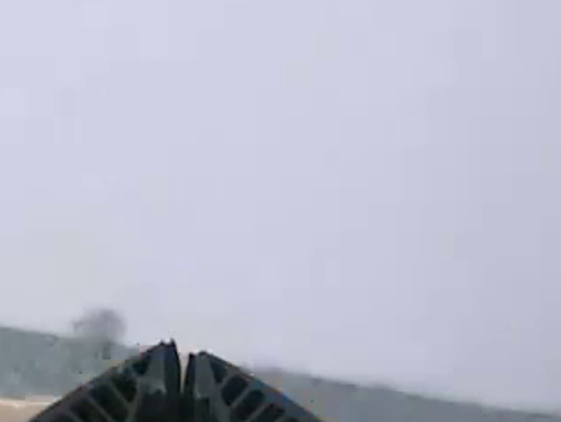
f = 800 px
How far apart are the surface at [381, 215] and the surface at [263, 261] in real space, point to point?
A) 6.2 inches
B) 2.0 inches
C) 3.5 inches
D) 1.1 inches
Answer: C
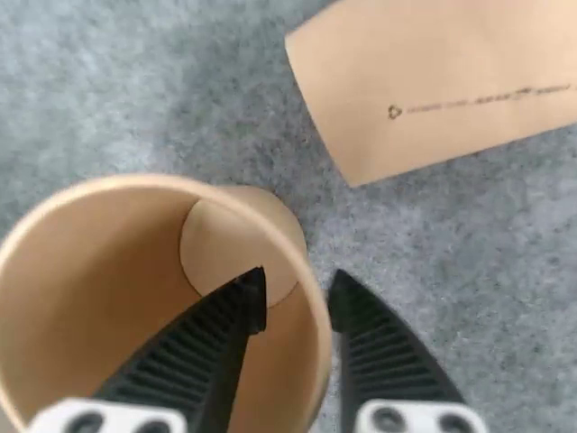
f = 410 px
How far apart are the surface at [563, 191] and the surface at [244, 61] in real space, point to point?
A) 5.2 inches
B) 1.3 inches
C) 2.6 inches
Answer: A
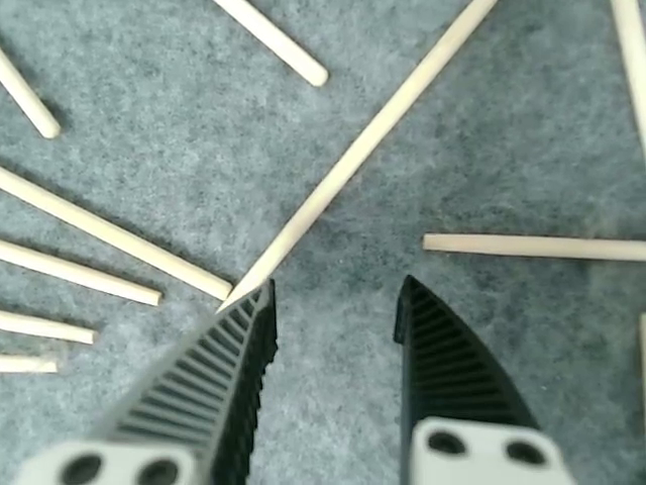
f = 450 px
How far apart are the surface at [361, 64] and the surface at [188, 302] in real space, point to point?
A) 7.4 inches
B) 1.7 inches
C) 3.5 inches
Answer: C
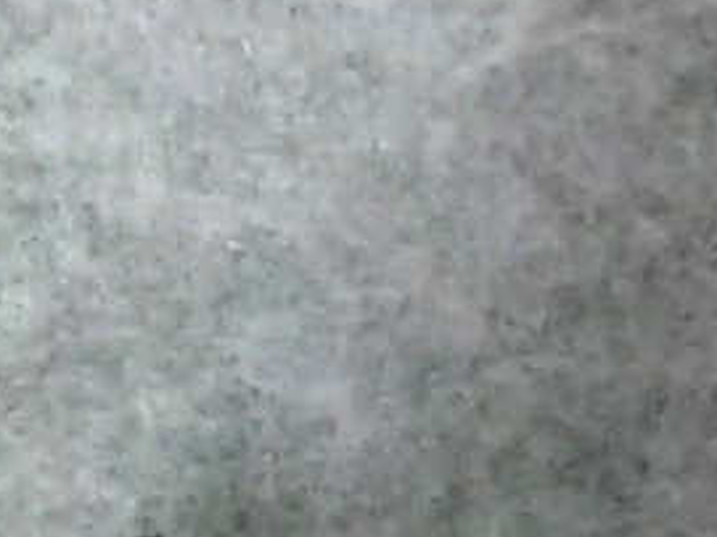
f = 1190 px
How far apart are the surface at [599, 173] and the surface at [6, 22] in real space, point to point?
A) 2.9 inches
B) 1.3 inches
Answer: A
